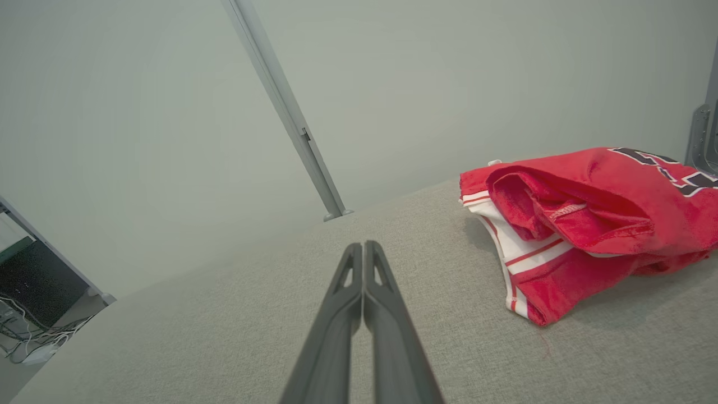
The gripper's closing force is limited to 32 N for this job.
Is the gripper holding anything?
No, the gripper isn't holding anything.
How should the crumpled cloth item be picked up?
Pinch a raised fold gently
Now determine: the spot at pixel <252, 274> or the spot at pixel <620, 50>, which is farther from the camera? Answer in JSON.
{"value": "spot at pixel <620, 50>"}
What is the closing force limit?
The closing force limit is 32 N.
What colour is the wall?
The wall is a pale greenish grey.
What is the distance between the camera and the garment at <583, 219>? Answer in inches. Answer in JSON.
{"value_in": 8.3}
